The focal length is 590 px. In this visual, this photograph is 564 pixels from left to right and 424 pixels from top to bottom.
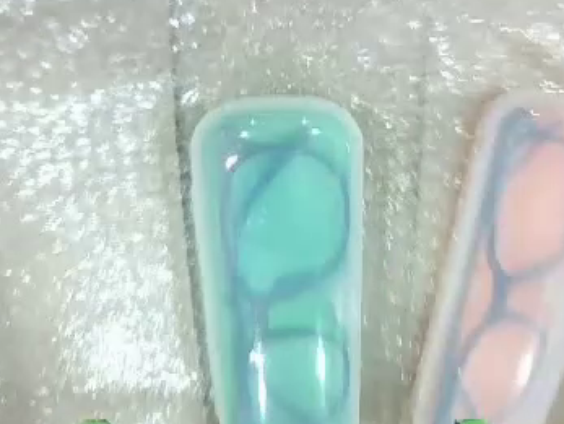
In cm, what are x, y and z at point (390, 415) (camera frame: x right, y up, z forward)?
(4.9, -9.2, 25.3)

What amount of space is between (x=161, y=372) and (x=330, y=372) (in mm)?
76

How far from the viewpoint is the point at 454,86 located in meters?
0.211

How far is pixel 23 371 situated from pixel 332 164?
0.171 meters

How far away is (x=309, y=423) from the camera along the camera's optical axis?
0.241 meters

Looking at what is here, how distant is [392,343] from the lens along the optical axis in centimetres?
24.3

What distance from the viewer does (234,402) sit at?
0.232 m

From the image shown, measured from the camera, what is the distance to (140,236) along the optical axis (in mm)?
232

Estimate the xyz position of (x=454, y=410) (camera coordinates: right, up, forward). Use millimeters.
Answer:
(72, -82, 229)

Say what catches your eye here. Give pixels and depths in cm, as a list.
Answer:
- bubble wrap (18, 212): 22.9 cm
- mint green case (278, 288): 21.9 cm
- pale pink case (525, 278): 21.5 cm

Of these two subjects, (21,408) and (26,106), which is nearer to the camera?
(26,106)

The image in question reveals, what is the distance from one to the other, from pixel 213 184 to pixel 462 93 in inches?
3.87

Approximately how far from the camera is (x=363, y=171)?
0.723 feet

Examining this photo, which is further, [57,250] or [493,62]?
[57,250]

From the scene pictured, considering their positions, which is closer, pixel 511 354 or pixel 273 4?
pixel 273 4

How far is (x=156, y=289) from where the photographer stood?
0.240 metres

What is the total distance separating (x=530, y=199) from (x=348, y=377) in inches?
4.12

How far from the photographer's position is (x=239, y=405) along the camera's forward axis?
0.232 m
